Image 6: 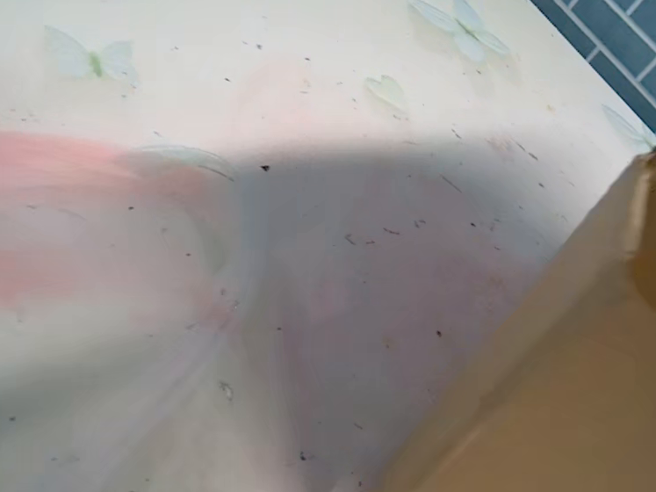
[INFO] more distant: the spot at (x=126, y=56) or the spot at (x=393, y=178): The spot at (x=393, y=178)
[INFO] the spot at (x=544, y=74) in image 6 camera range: 23.2 in
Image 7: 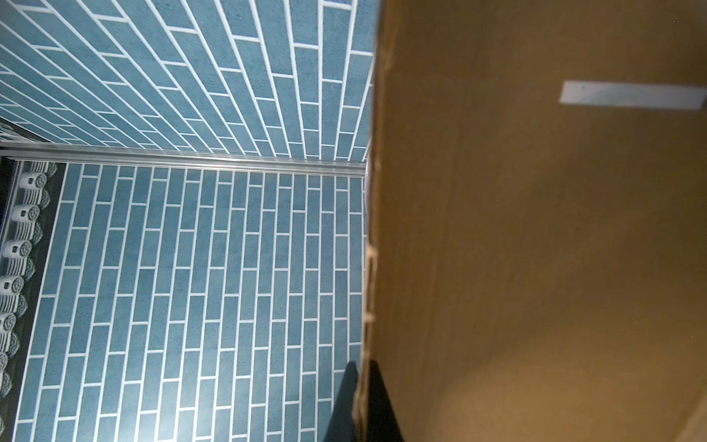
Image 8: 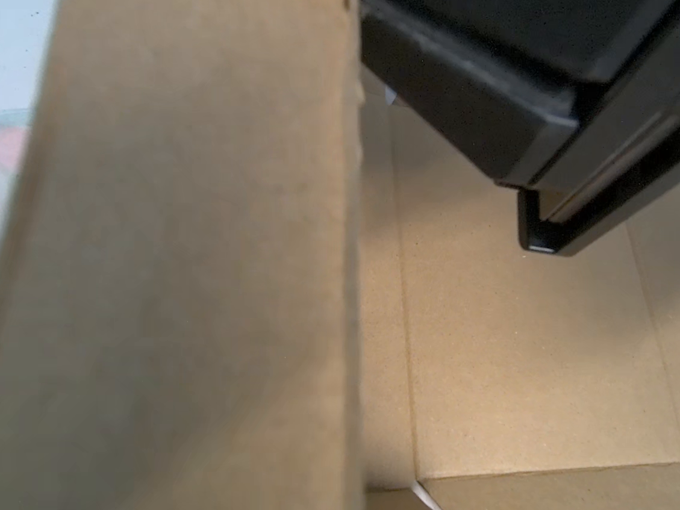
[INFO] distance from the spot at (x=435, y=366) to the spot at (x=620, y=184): 4.8 in
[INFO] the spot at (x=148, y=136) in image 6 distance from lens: 11.3 in
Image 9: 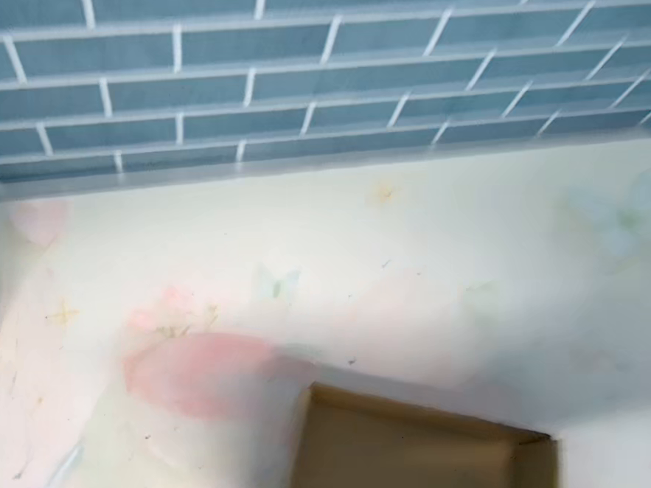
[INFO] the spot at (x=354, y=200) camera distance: 20.7 in
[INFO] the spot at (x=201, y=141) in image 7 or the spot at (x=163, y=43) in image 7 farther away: The spot at (x=201, y=141) in image 7
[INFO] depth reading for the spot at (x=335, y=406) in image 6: 9.7 in
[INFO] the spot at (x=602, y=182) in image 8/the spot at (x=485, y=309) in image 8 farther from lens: The spot at (x=485, y=309) in image 8
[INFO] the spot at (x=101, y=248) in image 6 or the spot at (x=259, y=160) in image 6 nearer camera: The spot at (x=101, y=248) in image 6
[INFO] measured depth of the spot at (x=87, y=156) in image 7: 25.2 in
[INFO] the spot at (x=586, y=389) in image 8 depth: 7.5 in
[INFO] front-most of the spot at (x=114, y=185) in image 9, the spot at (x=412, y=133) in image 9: The spot at (x=114, y=185) in image 9
